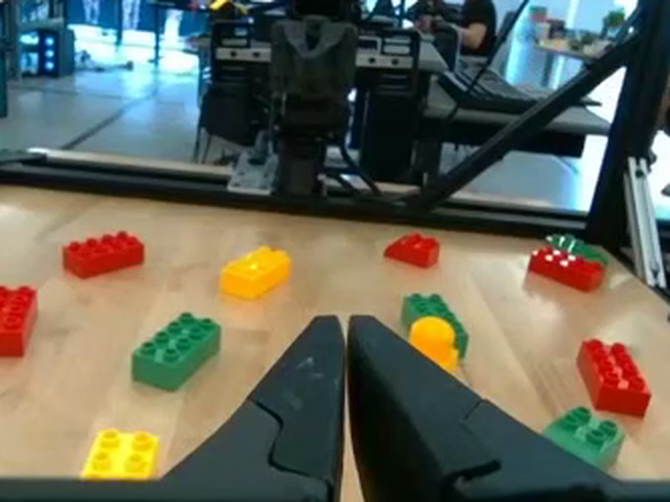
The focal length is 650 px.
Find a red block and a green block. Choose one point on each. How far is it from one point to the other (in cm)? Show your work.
Red block: at (606, 366), depth ≈ 45.3 cm
Green block: at (173, 354), depth ≈ 41.9 cm
Offset across the image ≈ 29.8 cm
Depth offset = 45.3 - 41.9 = 3.4 cm
Straight-line distance = sqrt(offset across the image^2 + depth offset^2) = sqrt(29.8^2 + 3.4^2) = 30.0 cm
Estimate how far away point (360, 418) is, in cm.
9.3
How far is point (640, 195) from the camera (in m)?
0.71
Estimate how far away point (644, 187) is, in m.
0.72
